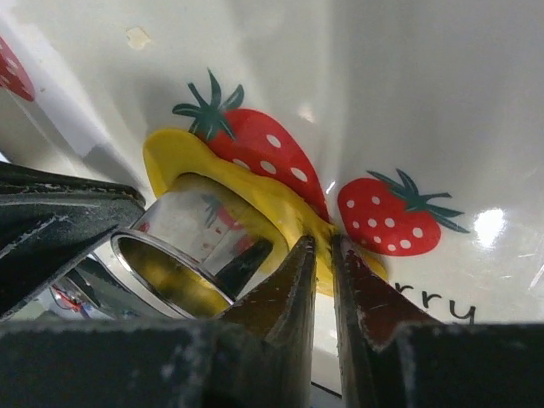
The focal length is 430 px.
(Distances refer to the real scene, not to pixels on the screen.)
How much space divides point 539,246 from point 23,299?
8.32 inches

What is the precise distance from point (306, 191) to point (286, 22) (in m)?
0.06

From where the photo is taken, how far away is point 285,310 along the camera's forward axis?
0.09 metres

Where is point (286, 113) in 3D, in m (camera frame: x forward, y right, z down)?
(0.119, 0.004, -0.025)

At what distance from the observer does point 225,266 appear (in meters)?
0.14

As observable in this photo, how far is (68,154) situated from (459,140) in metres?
0.20

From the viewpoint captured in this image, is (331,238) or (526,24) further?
(331,238)

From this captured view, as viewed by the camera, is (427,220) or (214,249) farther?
(214,249)

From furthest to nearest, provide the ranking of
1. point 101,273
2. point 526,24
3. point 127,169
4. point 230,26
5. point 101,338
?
point 101,273, point 127,169, point 230,26, point 526,24, point 101,338

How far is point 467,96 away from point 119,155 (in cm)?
15.6

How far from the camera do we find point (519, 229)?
102 millimetres

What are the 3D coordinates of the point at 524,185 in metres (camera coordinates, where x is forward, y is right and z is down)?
(0.092, 0.058, -0.004)

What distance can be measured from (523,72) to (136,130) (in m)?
0.14

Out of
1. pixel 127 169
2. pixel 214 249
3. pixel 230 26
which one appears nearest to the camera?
pixel 230 26

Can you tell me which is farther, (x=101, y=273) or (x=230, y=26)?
(x=101, y=273)

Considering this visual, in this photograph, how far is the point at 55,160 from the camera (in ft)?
0.79

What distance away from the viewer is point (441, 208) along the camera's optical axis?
0.11m

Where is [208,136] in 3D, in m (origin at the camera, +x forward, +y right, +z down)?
(0.148, -0.021, -0.023)

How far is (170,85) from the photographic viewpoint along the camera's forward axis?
14.0 centimetres

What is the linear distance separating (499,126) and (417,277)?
69 mm

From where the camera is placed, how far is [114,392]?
0.108 feet

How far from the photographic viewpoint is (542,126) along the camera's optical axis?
0.08m

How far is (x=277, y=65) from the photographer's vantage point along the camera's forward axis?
0.355 feet
